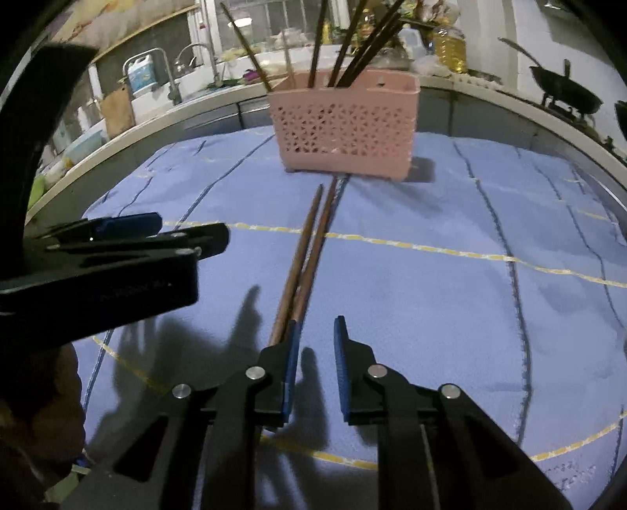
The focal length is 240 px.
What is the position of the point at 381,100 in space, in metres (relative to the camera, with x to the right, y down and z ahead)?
(0.062, -0.159, 0.182)

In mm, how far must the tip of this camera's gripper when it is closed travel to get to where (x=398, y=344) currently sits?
49

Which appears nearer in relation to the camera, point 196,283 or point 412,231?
point 196,283

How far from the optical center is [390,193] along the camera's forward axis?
22.8cm

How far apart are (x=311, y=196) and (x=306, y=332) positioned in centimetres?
14.4

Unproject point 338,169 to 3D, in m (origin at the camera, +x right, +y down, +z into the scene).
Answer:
(0.026, -0.113, 0.258)

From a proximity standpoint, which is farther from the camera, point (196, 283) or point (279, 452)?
point (279, 452)

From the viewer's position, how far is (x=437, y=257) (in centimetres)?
17.0

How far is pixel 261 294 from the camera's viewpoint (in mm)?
167

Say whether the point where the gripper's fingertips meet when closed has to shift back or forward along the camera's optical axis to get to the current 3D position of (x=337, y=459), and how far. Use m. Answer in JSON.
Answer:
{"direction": "back", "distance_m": 0.032}

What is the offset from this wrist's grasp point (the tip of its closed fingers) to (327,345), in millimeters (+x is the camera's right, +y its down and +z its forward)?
(6, 9, 10)

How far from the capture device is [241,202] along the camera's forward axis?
0.802 ft

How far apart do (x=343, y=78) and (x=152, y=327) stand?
27.5cm

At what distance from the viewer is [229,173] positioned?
0.298 meters

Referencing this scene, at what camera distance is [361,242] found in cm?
18.9

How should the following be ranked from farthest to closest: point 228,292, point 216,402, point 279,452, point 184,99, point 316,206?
point 184,99, point 316,206, point 228,292, point 279,452, point 216,402

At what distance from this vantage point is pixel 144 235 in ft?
0.493

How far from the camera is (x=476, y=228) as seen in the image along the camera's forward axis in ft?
0.599

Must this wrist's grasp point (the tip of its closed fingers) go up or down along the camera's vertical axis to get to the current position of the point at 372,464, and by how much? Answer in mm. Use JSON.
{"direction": "down", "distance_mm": 66}

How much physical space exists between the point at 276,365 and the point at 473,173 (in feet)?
1.075

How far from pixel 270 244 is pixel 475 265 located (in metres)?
0.168

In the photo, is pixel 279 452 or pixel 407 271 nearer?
pixel 279 452

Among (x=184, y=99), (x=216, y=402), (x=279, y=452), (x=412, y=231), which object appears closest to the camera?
(x=216, y=402)

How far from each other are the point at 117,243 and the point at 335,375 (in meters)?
0.125

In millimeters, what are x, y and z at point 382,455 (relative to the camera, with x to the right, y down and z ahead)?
(17, 47, 45)

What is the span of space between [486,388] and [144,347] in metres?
0.238

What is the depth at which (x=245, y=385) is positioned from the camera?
7.0cm
